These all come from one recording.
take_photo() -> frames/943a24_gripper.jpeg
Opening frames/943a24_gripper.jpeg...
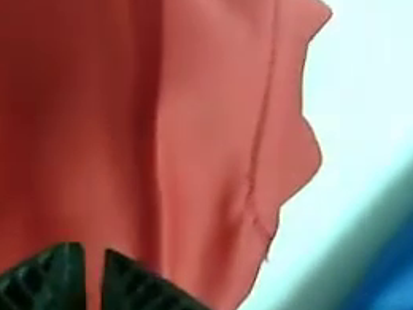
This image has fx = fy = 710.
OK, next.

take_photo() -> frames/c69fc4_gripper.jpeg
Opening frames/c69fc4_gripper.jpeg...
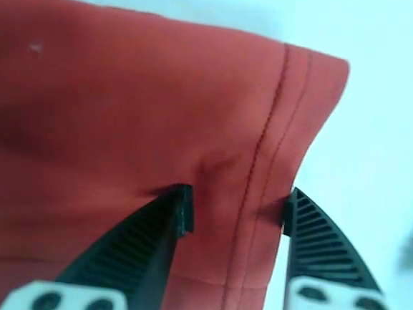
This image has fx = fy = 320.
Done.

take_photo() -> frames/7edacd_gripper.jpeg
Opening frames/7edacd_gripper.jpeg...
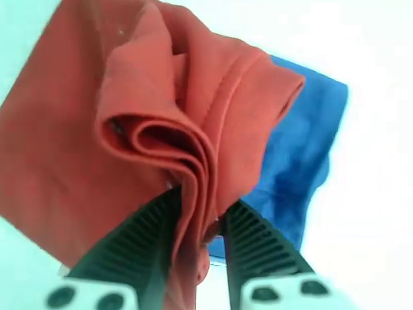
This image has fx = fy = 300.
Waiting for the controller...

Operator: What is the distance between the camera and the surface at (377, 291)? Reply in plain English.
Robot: I'd estimate 10.0 inches.
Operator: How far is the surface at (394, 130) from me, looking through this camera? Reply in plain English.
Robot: Its depth is about 9.0 inches.
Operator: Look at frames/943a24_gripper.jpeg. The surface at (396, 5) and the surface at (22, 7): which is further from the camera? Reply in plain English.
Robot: I'd go with the surface at (396, 5).
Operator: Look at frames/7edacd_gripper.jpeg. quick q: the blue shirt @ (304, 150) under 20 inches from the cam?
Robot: yep
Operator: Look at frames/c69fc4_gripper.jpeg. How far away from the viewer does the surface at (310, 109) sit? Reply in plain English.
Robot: It's about 4.4 inches away.
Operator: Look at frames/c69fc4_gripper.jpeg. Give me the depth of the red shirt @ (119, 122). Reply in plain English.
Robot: It's 4.7 inches away.
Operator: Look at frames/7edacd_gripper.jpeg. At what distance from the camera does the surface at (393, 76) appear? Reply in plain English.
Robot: Its depth is about 8.7 inches.
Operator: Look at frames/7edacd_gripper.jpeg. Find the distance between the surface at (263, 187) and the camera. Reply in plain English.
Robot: The surface at (263, 187) sits about 8.3 inches away.
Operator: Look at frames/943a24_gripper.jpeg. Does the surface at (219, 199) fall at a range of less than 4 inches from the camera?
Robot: nope
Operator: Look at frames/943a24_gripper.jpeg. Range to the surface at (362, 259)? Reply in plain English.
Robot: Roughly 7.9 inches from the viewpoint.
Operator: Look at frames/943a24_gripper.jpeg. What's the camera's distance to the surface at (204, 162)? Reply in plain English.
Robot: Close to 6.9 inches.
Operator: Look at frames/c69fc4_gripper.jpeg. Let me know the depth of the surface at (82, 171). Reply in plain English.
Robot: Approximately 4.9 inches.
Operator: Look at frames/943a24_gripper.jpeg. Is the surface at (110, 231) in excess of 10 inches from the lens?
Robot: nope
